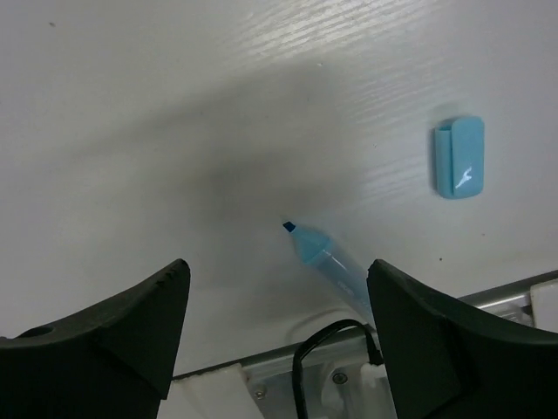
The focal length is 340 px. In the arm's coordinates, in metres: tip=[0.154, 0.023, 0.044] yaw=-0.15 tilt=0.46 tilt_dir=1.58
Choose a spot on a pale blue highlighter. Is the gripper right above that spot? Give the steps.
Pale blue highlighter: at (318, 252)
Spot straight below the gripper: (286, 213)
Offset right in the picture ≈ 0.020 m
Offset up in the picture ≈ -0.025 m
Picture right, in the arm's axes = (cos(yaw), sin(yaw)) = (cos(-0.15), sin(-0.15)) = (0.989, -0.149)
Picture up, in the arm's axes = (-sin(yaw), cos(yaw)) = (0.149, 0.989)
Move = offset right · picture right + offset up · picture up = 0.020 · (0.989, -0.149) + (-0.025) · (0.149, 0.989) = (0.016, -0.028) m
Goal = tip + move = (0.154, 0.023) + (0.016, -0.028) = (0.170, -0.005) m
Length of the move = √(0.016² + (-0.028)²) = 0.032 m
Lined up (within 0.02 m)? 0.032 ≥ 0.02, so no
